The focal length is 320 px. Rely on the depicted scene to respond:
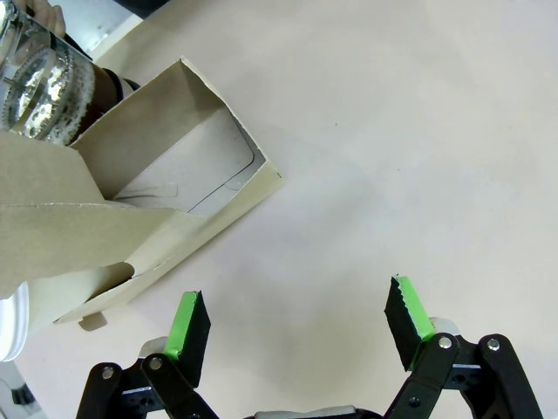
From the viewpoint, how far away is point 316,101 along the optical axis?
0.243 metres

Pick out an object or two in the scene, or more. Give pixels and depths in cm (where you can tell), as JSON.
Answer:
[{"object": "clear glass jug", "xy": [39, 75]}, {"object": "brown cardboard carrier", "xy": [166, 158], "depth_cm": 25.9}, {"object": "dark drink", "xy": [109, 85], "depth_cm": 20.5}]

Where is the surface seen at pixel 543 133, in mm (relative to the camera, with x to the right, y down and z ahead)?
(244, -74, 211)

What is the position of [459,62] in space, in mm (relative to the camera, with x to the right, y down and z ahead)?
(160, -135, 226)

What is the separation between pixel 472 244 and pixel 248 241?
0.589 ft

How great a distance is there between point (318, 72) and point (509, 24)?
22.0 centimetres

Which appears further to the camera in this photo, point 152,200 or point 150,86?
point 152,200

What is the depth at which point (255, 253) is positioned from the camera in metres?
0.243

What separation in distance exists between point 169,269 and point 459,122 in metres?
0.265

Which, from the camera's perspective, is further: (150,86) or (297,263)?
(297,263)

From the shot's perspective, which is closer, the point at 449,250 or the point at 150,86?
the point at 150,86

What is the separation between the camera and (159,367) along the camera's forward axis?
0.086m

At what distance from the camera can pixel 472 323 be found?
0.703 ft

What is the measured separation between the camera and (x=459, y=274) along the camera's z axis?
21.9 centimetres

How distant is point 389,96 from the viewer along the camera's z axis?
0.235 metres

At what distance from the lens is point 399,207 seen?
0.229 meters

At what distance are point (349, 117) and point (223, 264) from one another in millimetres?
153

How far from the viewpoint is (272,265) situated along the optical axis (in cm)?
24.1
